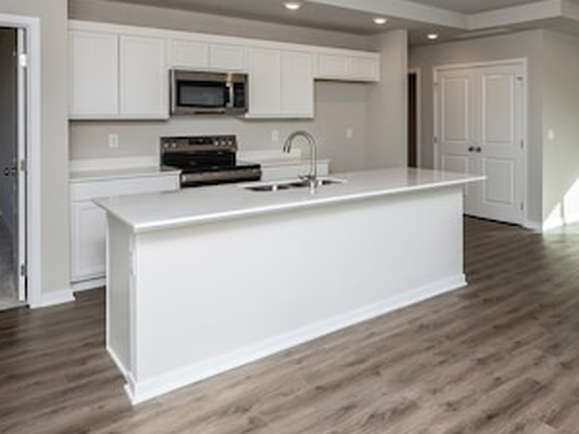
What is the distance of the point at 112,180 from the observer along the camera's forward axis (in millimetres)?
5207

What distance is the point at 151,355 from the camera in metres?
3.20

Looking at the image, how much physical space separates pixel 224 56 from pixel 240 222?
114 inches

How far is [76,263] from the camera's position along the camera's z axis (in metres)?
5.06

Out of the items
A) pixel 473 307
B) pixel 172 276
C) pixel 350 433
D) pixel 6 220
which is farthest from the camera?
pixel 6 220

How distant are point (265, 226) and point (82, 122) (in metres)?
2.79

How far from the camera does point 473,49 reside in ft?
23.7

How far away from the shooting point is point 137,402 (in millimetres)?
3107

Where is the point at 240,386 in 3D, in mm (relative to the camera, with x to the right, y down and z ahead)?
(-224, 866, 3180)

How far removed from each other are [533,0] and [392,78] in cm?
186

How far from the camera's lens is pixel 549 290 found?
437 cm

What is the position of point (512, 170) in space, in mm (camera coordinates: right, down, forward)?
(2745, -570, 6933)

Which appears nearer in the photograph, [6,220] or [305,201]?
[305,201]

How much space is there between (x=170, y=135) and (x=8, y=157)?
1.70 metres

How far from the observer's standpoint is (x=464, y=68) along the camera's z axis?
291 inches

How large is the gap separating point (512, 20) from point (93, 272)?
469 cm

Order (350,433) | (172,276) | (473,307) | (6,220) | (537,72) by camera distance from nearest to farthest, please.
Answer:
1. (350,433)
2. (172,276)
3. (473,307)
4. (537,72)
5. (6,220)

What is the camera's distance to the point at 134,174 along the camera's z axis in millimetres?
5363

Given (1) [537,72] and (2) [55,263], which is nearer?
(2) [55,263]

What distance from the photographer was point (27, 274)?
480cm

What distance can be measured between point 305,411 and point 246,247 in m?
1.01

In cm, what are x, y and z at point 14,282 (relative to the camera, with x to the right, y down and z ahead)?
(-212, 52, 537)

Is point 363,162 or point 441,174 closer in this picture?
point 441,174
